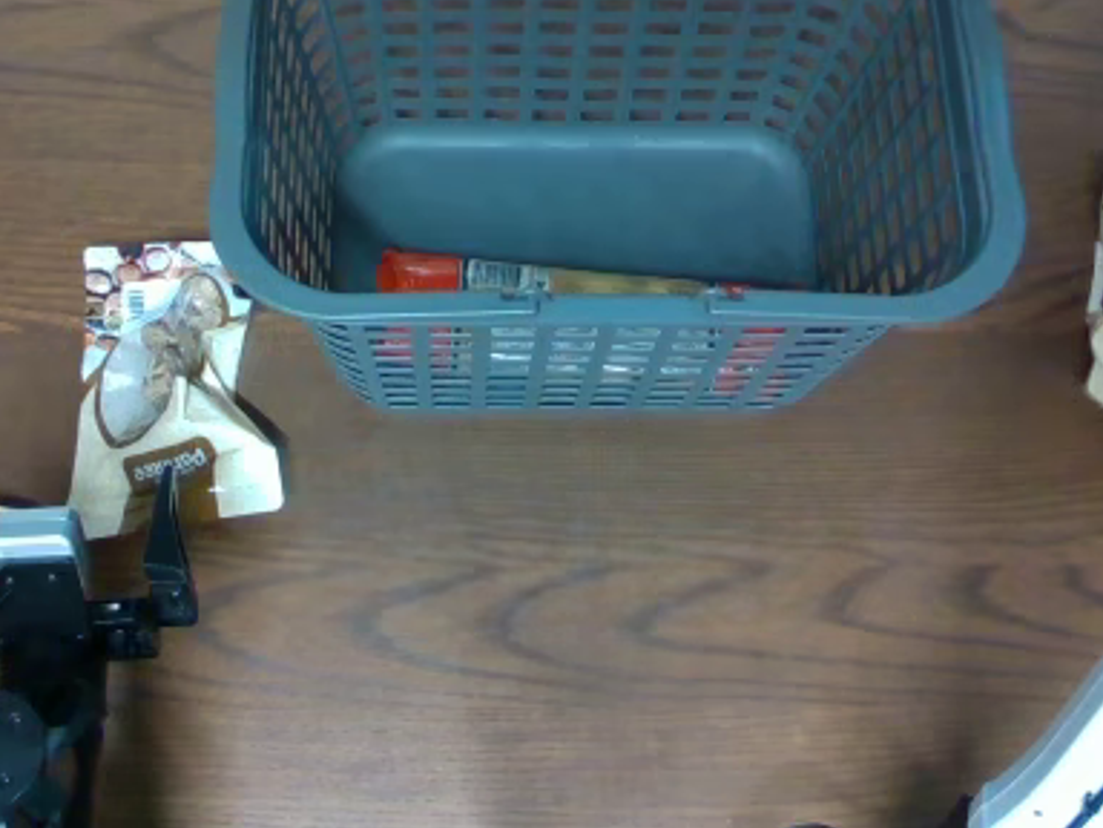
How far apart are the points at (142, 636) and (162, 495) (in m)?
0.081
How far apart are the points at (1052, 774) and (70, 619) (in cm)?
50.8
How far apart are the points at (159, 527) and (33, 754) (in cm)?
16.4
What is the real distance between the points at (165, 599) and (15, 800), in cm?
15.8
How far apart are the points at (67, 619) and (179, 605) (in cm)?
6.4
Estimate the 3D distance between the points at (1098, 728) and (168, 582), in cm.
48.1
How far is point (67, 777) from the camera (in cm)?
62.2
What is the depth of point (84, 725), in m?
0.674
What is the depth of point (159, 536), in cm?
71.6
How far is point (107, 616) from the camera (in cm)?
68.6
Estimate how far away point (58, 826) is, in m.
0.644
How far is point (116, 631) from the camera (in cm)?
69.7
